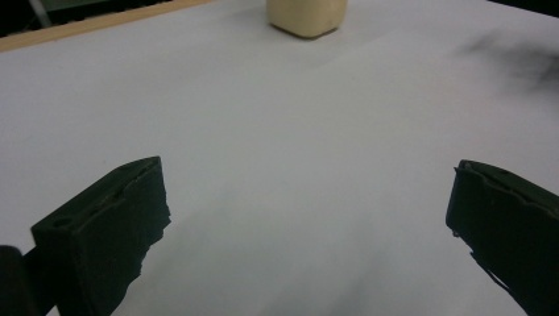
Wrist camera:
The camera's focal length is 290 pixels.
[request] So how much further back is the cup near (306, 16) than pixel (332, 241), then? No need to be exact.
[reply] ~16 cm
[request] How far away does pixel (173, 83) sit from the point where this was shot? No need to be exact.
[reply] ~27 cm
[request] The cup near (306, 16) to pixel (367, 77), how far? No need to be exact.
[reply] ~10 cm
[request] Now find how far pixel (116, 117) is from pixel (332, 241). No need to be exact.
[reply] ~19 cm
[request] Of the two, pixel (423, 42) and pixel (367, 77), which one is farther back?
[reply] pixel (423, 42)
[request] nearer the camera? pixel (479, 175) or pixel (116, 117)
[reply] pixel (479, 175)
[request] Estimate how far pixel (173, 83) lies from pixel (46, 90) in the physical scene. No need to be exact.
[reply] ~11 cm
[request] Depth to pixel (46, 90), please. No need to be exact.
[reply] ~25 cm
